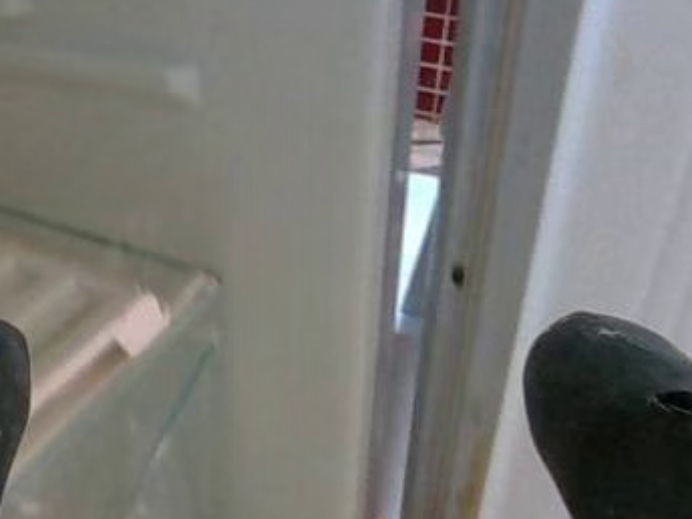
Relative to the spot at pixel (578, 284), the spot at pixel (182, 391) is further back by 6.7 cm.
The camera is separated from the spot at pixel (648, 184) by 28.1 cm.
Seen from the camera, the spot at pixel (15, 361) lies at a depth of 9.3 cm.
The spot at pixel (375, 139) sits 32.3 cm from the camera.
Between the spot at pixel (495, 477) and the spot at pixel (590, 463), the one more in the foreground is the spot at pixel (590, 463).
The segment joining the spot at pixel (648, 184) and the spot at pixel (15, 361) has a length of 23.4 cm.
